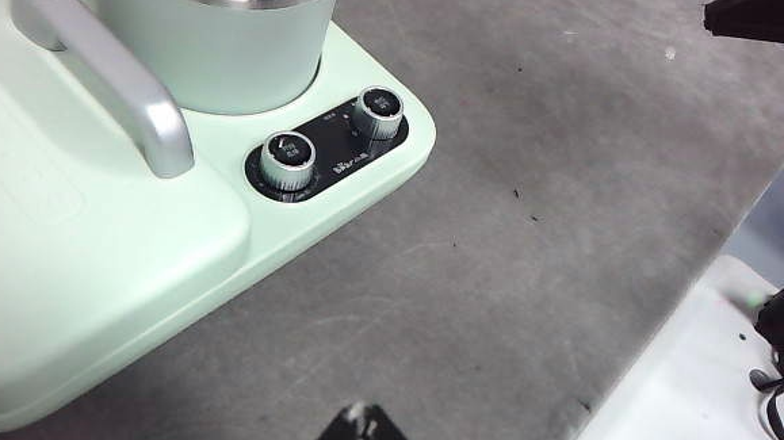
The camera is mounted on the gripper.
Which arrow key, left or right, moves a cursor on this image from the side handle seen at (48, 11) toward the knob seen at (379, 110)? Right
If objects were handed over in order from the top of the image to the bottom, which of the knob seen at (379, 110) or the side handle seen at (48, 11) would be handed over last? The knob
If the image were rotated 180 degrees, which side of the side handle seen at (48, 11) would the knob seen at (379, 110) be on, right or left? Left
